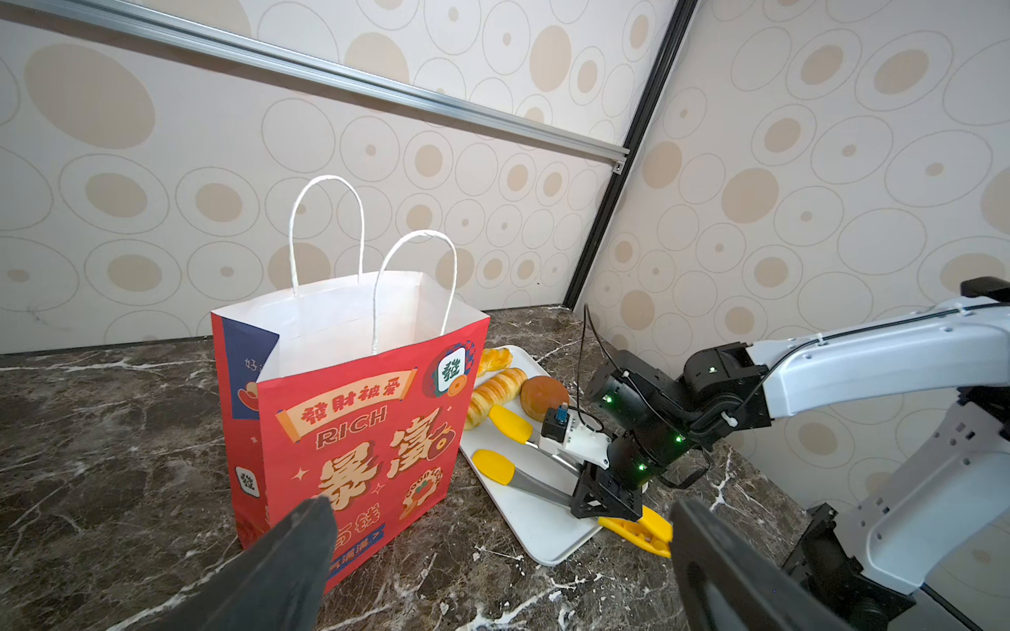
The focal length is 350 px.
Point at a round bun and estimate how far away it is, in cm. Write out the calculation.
Position in the image: (545, 393)
Edge pixels: (523, 408), (561, 383)
Apparent span = √((561 − 523)² + (408 − 383)²) = 45 px
Actual span ≈ 8.6 cm
Depth = focal length × actual span / apparent span = 350 × 8.6 / 45 = 66.9 cm
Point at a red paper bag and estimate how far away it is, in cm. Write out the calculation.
Position in the image: (292, 340)
Edge pixels: (212, 318), (455, 453)
Apparent span = √((455 − 212)² + (453 − 318)²) = 278 px
Actual span ≈ 28.3 cm
Depth = focal length × actual span / apparent span = 350 × 28.3 / 278 = 35.6 cm
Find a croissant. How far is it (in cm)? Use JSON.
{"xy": [500, 388], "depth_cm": 65.1}
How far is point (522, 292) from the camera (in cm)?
103.7
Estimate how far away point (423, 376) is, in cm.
32.2
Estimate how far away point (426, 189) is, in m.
0.72
